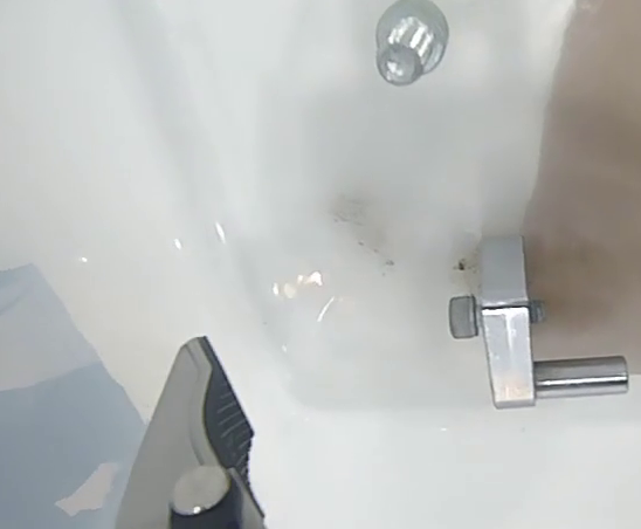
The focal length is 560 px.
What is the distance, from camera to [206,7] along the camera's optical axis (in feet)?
0.370

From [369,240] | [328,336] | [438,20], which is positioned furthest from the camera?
[328,336]

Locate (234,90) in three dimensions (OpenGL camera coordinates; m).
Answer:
(-0.015, 0.034, -0.121)

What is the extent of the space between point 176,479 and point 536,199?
90 millimetres

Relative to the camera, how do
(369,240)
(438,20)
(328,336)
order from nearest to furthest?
(438,20), (369,240), (328,336)

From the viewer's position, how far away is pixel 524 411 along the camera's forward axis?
160 mm

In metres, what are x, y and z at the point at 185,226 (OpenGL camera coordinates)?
(-0.029, 0.009, -0.142)

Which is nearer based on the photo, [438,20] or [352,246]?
[438,20]

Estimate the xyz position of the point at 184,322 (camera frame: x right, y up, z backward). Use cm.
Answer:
(-3.4, -1.5, -16.1)

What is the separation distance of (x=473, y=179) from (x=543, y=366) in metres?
0.054

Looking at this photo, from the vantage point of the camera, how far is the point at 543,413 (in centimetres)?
15.9

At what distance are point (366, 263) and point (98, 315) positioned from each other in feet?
0.242

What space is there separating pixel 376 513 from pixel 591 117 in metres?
0.161

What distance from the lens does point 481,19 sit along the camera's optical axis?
10.2 cm

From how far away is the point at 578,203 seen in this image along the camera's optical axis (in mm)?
118

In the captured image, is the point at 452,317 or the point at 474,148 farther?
the point at 452,317

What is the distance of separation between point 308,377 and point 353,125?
0.077 metres

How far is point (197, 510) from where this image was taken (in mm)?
87

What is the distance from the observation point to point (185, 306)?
15.7 centimetres

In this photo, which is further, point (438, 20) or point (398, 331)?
point (398, 331)

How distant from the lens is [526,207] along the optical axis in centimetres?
12.1

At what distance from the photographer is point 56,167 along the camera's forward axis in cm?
13.9

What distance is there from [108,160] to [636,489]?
18.8 cm
